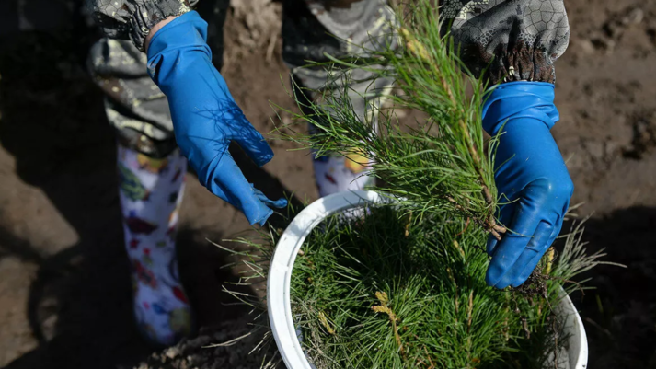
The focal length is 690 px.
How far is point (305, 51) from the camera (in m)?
1.07
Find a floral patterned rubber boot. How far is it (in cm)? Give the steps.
Pixel: (155, 243)
Edges: (143, 155), (164, 344)
Span in the image = sqrt((164 - 143)**2 + (344 - 155)**2) = 190 px
Actual span ~ 30.8 cm
Distance = focal length * actual span / span in the image = 690 * 30.8 / 190 = 111.9 cm
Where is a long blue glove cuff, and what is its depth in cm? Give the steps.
Pixel: (207, 115)
Edges: (166, 25), (257, 222)
Span in the image = sqrt((257 - 166)**2 + (222 - 25)**2) = 217 px
Actual span ~ 23.4 cm
Distance = focal length * actual span / span in the image = 690 * 23.4 / 217 = 74.4 cm
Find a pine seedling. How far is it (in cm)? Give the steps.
Pixel: (416, 145)
Edges: (366, 48), (499, 237)
Span in the image = sqrt((499 - 366)**2 + (237 - 48)**2) = 231 px
Actual span ~ 21.6 cm
Distance = focal length * actual span / span in the image = 690 * 21.6 / 231 = 64.5 cm
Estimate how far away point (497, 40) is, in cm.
74.0
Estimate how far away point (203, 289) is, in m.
1.24
